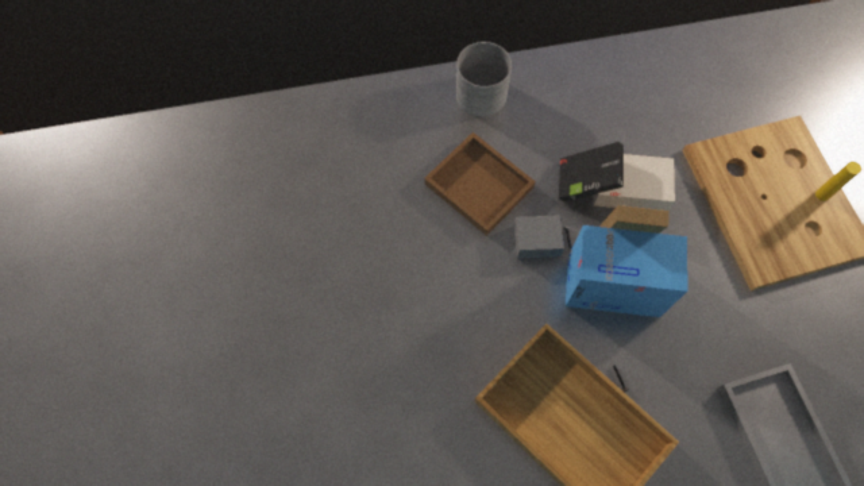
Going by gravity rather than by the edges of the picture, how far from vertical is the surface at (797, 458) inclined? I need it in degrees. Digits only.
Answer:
90
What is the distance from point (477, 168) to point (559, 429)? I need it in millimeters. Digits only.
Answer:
319
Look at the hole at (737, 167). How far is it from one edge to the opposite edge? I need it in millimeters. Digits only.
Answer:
26
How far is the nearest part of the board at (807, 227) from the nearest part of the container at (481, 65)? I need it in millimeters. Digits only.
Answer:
226
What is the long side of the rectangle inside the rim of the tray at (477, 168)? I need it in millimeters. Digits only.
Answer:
90
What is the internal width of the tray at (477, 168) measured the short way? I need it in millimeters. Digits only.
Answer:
76
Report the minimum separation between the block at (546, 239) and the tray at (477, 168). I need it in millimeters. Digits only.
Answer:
15
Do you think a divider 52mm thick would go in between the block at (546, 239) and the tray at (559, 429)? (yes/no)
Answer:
Yes.
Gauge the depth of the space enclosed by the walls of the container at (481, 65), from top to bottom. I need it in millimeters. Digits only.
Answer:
61
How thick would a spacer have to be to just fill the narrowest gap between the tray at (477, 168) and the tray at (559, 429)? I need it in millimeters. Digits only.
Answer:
127
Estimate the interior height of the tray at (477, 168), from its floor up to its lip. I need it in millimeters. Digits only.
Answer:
11
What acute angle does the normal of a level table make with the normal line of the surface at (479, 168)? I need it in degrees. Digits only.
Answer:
0
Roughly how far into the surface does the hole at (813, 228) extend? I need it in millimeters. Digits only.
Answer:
6
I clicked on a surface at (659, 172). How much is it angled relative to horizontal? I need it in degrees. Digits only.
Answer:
0
